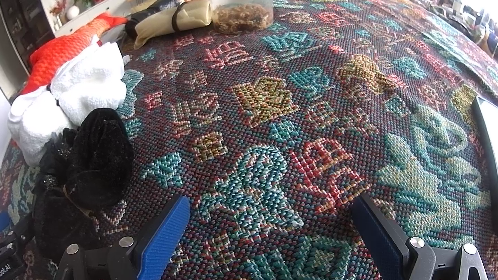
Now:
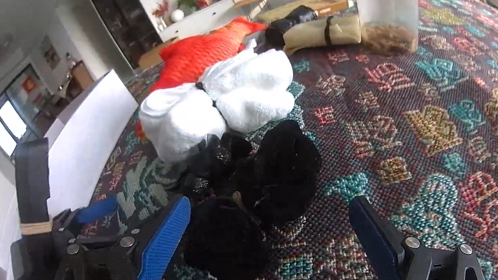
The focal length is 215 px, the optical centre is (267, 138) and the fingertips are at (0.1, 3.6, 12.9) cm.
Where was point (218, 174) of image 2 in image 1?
[61, 169]
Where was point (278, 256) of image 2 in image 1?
[109, 243]
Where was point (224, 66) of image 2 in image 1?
[67, 65]
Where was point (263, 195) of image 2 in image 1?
[74, 185]
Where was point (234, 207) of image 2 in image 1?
[62, 198]
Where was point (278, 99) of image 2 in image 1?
[109, 90]
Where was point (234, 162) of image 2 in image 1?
[70, 156]
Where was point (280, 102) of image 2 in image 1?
[111, 93]
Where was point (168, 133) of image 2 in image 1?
[23, 136]
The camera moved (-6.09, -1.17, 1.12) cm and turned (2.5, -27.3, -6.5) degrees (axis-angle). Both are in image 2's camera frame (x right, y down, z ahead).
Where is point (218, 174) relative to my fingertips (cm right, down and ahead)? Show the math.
In image 1: (61, 169)
Lens distortion: too large to triangulate
Estimated depth ≈ 16.1 cm
Right of the camera ≈ -3.8 cm
Down from the camera ≈ 2.8 cm
From the fingertips = (right, down, depth) - fingertips = (-3.8, 2.8, 16.1) - (0.1, 3.6, 12.9) = (-3.9, -0.8, 3.2) cm
Between the fingers? no
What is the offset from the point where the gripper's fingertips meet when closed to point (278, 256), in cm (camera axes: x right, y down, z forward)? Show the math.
In image 1: (109, 243)
Lens distortion: too large to triangulate
Estimated depth ≈ 12.2 cm
Right of the camera ≈ 0.7 cm
Down from the camera ≈ 7.6 cm
From the fingertips = (right, down, depth) - fingertips = (0.7, 7.6, 12.2) - (0.1, 3.6, 12.9) = (0.6, 4.0, -0.7) cm
Between the fingers? no
